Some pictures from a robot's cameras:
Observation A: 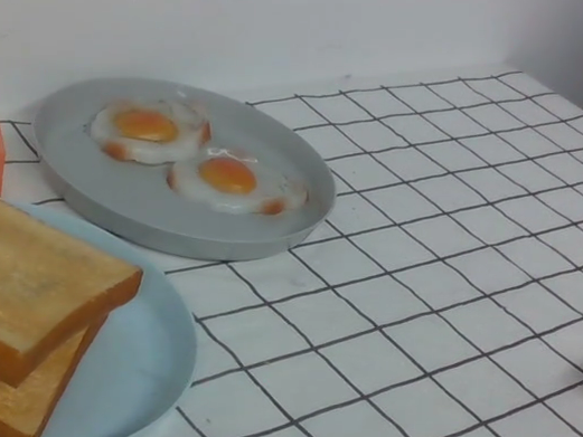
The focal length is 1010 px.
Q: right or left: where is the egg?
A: Left.
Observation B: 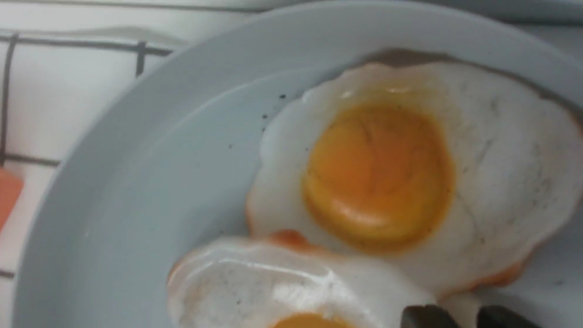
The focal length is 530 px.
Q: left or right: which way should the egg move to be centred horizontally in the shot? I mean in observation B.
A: Left.
